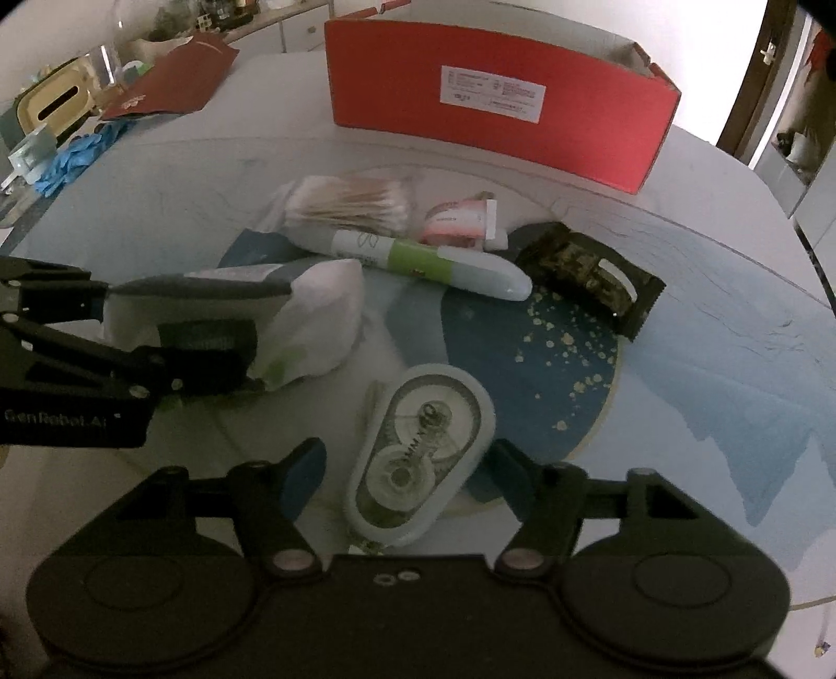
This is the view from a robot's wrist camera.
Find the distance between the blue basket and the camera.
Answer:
This photo doesn't show any blue basket.
Find the white correction-tape dispenser. Give the pixel, then the depth in cm.
Answer:
418,454, 13.8 centimetres
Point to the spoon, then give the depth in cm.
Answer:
I can't see the spoon here.
Do you have the dark red folder in sight? Yes or no?
Answer:
yes
